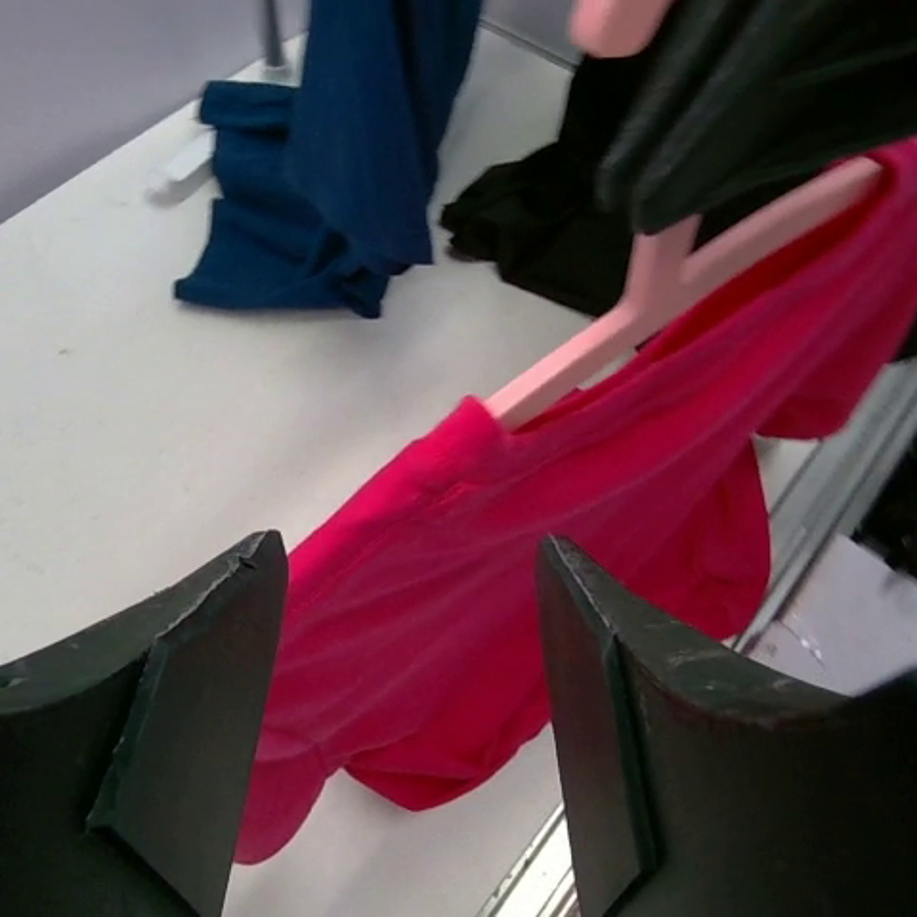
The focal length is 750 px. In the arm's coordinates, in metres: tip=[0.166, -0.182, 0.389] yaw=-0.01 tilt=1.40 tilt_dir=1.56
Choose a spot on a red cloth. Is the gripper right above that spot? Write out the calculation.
Red cloth: pixel (407, 686)
Going straight down, the gripper lands at: (418, 772)
Error right in the image ≈ -0.004 m
Error up in the image ≈ 0.020 m
Image right, in the arm's axes = (cos(yaw), sin(yaw)) = (cos(-0.01), sin(-0.01)) = (1.000, -0.010)
Image up, in the arm's axes = (-sin(yaw), cos(yaw)) = (0.010, 1.000)
Move = error right · image right + error up · image up = -0.004 · (1.000, -0.010) + 0.020 · (0.010, 1.000) = (-0.004, 0.020) m
Goal = tip + move = (0.166, -0.182) + (-0.004, 0.020) = (0.162, -0.162) m
Distance to move = √((-0.004)² + 0.020²) = 0.02040 m
Lined up (within 0.02 m)? 0.02040 ≥ 0.02, so no
